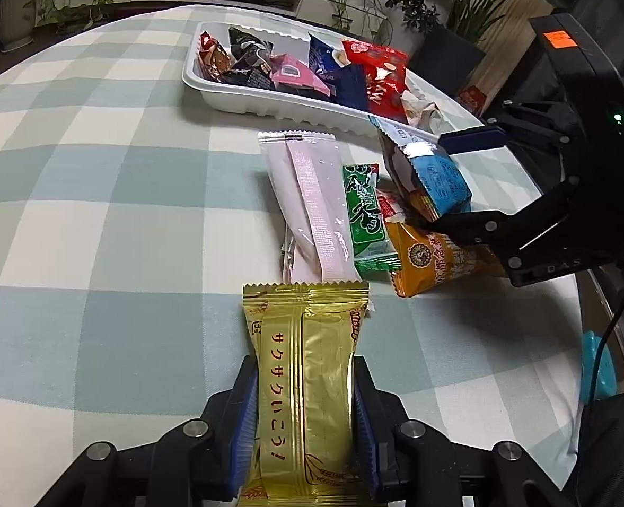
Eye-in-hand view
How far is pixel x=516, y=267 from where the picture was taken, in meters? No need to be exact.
It's 0.15 meters away.
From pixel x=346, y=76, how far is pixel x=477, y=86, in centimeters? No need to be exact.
The distance is about 273 centimeters.
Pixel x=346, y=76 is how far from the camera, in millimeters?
Close to 276 millimeters.
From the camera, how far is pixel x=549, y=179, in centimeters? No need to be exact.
Roughly 218 centimeters from the viewpoint.
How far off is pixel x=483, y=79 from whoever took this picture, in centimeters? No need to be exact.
Estimated at 221 centimeters.
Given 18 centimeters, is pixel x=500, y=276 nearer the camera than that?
no
